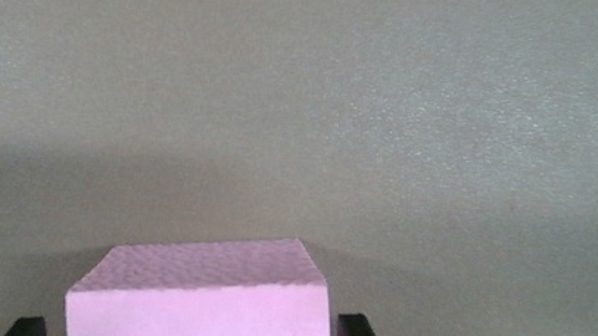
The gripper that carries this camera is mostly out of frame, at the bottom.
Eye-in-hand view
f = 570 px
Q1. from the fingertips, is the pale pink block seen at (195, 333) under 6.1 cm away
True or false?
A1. True

